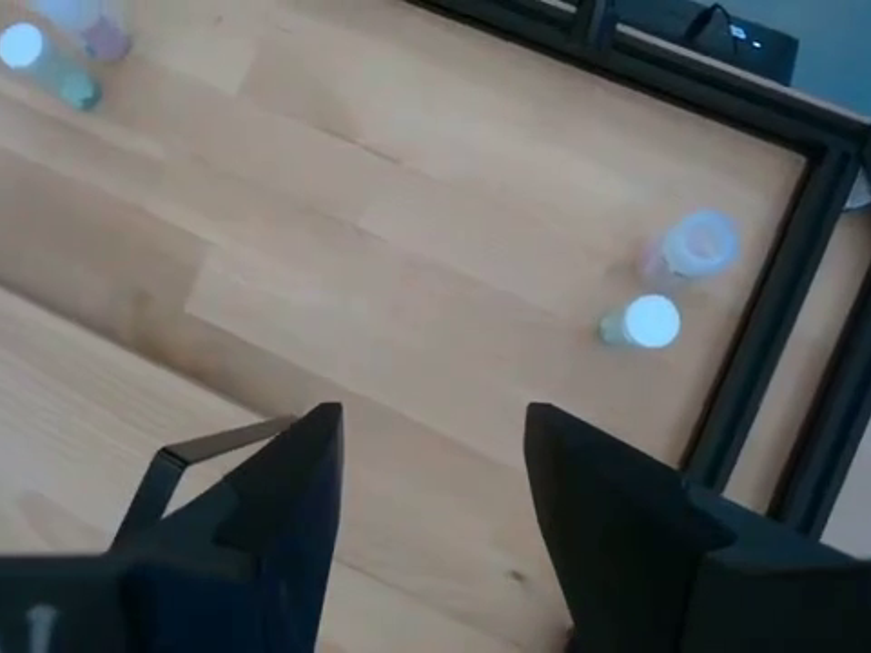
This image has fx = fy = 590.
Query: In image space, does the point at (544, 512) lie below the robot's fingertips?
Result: yes
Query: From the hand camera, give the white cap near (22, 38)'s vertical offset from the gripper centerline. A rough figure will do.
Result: up 9 centimeters
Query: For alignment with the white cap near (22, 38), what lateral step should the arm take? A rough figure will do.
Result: left 22 centimeters
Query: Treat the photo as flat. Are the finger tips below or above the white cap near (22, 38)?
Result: below
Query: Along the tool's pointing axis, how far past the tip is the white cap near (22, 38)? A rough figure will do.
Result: 27 centimeters
